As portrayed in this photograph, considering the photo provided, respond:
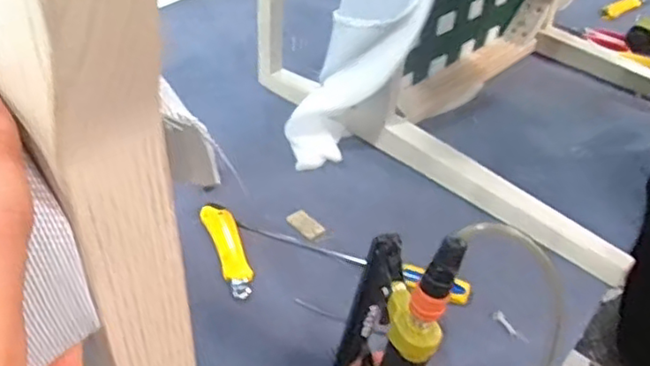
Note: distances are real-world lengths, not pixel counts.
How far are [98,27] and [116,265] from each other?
103mm

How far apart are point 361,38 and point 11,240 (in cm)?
74.8

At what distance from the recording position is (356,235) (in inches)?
32.63

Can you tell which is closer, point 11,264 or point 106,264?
point 11,264

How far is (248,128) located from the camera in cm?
100.1

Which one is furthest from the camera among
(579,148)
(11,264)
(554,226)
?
(579,148)

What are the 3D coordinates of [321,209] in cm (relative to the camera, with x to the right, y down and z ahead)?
(-0.4, 3.6, 88.3)

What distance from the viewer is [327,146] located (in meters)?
0.936

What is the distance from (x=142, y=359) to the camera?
0.921 ft

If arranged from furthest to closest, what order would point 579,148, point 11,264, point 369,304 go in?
point 579,148 → point 369,304 → point 11,264

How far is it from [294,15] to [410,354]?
91.4 centimetres

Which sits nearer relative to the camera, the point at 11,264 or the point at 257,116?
the point at 11,264

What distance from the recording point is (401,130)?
95.0 cm

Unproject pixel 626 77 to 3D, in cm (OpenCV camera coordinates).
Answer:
(54.3, -19.0, 115.1)

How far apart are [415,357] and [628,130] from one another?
0.694 metres

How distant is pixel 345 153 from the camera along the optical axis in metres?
0.975

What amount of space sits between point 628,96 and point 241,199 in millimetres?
707

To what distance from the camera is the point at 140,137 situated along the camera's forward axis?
221 mm

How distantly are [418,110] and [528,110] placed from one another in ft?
0.658

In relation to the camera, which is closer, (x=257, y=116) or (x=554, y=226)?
(x=554, y=226)

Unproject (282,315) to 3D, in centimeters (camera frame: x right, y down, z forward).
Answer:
(-4.9, 15.0, 72.5)

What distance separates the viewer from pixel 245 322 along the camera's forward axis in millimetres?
720

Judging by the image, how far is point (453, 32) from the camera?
3.637ft
